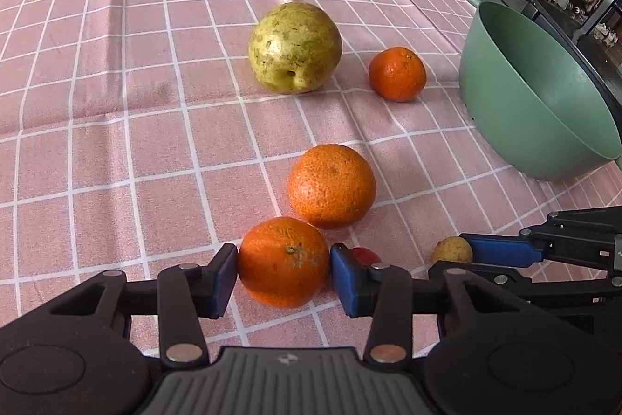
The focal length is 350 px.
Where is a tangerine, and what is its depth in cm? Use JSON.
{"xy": [398, 73], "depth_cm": 25.0}
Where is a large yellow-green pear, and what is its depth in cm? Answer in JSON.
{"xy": [295, 54], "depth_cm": 20.4}
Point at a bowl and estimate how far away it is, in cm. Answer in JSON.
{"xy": [537, 110], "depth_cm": 20.1}
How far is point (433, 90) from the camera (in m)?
0.296
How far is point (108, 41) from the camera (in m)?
0.239
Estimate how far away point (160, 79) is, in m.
0.227
